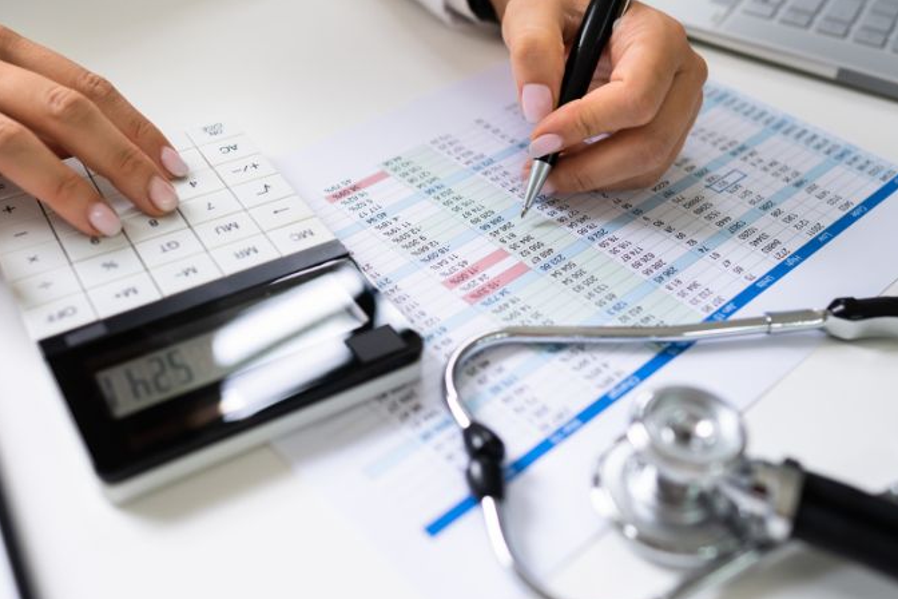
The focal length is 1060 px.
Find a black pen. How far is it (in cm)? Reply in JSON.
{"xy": [597, 24], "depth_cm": 40.1}
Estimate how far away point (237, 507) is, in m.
0.288
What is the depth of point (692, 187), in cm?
40.9
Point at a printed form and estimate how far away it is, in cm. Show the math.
Location: (577, 270)
Opposite edges: (282, 452), (874, 155)
Size in the image = √((874 − 282)² + (452 − 155)²) = 662 px
Actual size ≈ 22.9 cm
Depth = focal length × actual size ÷ size in the image = 1060 × 22.9 ÷ 662 = 36.7 cm
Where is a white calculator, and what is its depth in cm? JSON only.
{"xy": [197, 312], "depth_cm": 32.0}
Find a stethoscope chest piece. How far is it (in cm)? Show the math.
Location: (674, 477)
Opposite edges: (668, 566), (680, 385)
Size in the image = √((680 − 668)² + (566 − 385)²) = 181 px
Actual size ≈ 4.8 cm
Depth = focal length × actual size ÷ size in the image = 1060 × 4.8 ÷ 181 = 28.1 cm
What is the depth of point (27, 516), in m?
0.283
